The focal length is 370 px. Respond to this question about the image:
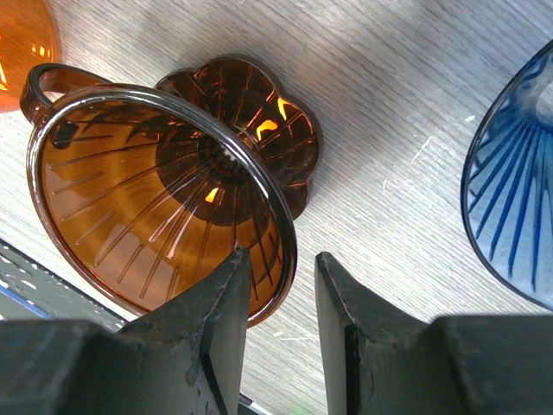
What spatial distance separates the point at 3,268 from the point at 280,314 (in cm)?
25.5

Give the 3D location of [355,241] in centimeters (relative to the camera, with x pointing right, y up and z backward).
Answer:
(4.6, -2.0, -21.5)

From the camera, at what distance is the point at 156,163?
183mm

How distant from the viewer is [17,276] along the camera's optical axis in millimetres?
335

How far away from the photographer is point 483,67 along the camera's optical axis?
0.152 m

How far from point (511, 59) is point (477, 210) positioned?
3.23 inches

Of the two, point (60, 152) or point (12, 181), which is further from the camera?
point (12, 181)

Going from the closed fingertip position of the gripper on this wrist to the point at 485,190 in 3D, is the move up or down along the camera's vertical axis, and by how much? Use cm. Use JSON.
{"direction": "up", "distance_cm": 2.5}

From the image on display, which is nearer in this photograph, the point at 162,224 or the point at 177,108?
the point at 177,108

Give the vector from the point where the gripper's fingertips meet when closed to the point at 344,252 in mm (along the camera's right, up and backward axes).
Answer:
(38, -7, -72)

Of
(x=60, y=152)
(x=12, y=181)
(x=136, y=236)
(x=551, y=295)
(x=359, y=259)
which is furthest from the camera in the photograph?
(x=12, y=181)

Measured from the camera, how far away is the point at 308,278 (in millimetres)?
240

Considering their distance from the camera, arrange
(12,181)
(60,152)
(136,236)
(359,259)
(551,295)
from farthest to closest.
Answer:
(12,181)
(359,259)
(136,236)
(60,152)
(551,295)

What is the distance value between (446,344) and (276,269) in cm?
11.7

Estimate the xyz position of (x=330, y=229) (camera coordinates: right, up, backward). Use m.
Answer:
(0.031, -0.013, -0.215)

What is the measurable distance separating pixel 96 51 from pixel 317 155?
5.07 inches

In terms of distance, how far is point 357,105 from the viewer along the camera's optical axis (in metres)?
0.175

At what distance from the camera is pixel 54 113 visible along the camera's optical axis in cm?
12.6

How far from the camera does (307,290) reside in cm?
24.6

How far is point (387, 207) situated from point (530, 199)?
0.076 meters

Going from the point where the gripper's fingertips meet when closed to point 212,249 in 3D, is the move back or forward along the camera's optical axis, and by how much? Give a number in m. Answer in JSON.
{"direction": "forward", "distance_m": 0.041}

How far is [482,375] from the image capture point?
31 millimetres

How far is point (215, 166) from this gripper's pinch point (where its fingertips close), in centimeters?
7.0

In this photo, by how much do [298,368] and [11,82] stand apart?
26.4cm

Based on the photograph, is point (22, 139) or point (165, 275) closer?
point (165, 275)

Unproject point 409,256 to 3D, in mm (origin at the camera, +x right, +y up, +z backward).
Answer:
(76, -28, -210)

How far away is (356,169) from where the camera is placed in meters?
0.191
